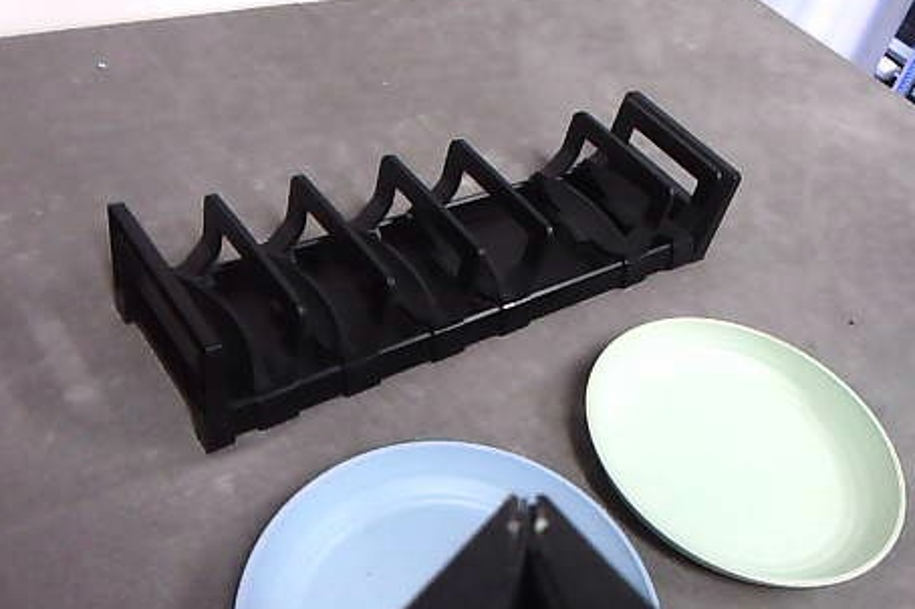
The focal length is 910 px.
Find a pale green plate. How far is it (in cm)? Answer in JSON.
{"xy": [734, 440], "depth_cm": 57.4}
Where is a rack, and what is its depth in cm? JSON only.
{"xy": [267, 331], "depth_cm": 51.5}
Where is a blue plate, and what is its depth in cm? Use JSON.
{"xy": [357, 543], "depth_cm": 46.3}
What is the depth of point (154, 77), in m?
0.700
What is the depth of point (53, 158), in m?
0.611
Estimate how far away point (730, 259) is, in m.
0.713
